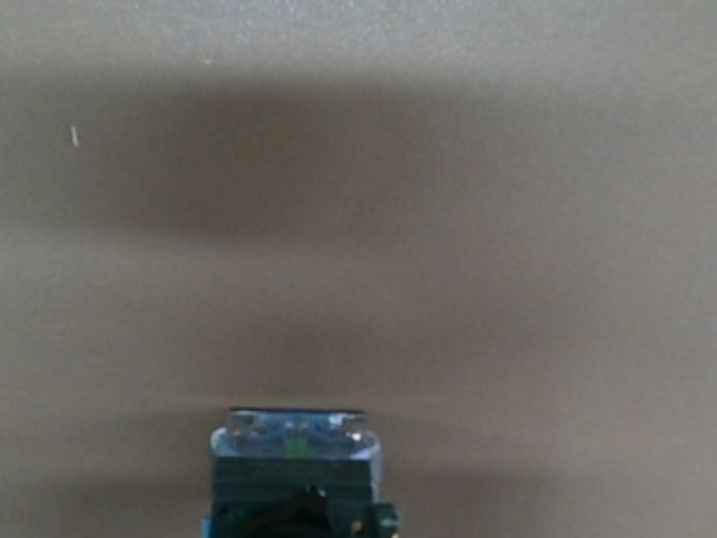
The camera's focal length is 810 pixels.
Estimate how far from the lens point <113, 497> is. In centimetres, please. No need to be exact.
19 centimetres, roughly.
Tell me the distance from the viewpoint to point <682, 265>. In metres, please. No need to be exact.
Approximately 0.18 metres.
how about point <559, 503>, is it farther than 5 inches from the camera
Yes.
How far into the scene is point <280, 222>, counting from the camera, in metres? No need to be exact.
It's roughly 0.18 metres from the lens.
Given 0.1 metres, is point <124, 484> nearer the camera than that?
No.
